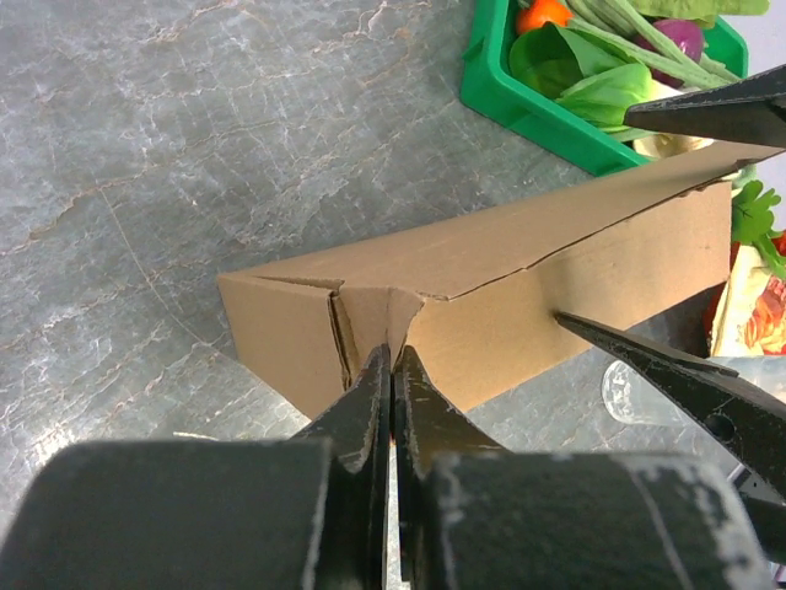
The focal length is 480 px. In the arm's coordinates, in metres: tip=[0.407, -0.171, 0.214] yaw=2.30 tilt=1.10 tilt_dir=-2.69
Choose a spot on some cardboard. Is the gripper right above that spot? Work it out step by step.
Cardboard: pixel (612, 248)
Spot straight below the gripper: (256, 368)
Offset right in the picture: about 0.122 m
Offset up in the picture: about 0.052 m
Picture right, in the arm's axes = (cos(yaw), sin(yaw)) = (cos(2.30), sin(2.30)) = (-0.666, 0.746)
Picture up, in the arm's axes = (-sin(yaw), cos(yaw)) = (-0.746, -0.666)
Move = offset right * picture right + offset up * picture up = 0.122 * (-0.666, 0.746) + 0.052 * (-0.746, -0.666) = (-0.120, 0.056) m
Target = tip + move = (0.407, -0.171) + (-0.120, 0.056) = (0.287, -0.115) m
Distance to move = sqrt((-0.120)^2 + 0.056^2) = 0.132 m
Lined up (within 0.02 m)? 0.132 >= 0.02, so no
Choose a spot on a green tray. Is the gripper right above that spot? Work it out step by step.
Green tray: pixel (493, 91)
Spot straight below the gripper: (256, 368)
Offset right in the picture: about 0.176 m
Offset up in the picture: about 0.228 m
Picture right, in the arm's axes = (cos(yaw), sin(yaw)) = (cos(2.30), sin(2.30)) = (-0.666, 0.746)
Picture up, in the arm's axes = (-sin(yaw), cos(yaw)) = (-0.746, -0.666)
Move = offset right * picture right + offset up * picture up = 0.176 * (-0.666, 0.746) + 0.228 * (-0.746, -0.666) = (-0.287, -0.021) m
Target = tip + move = (0.407, -0.171) + (-0.287, -0.021) = (0.120, -0.192) m
Distance to move = sqrt((-0.287)^2 + (-0.021)^2) = 0.288 m
Lined up (within 0.02 m)? 0.288 >= 0.02, so no
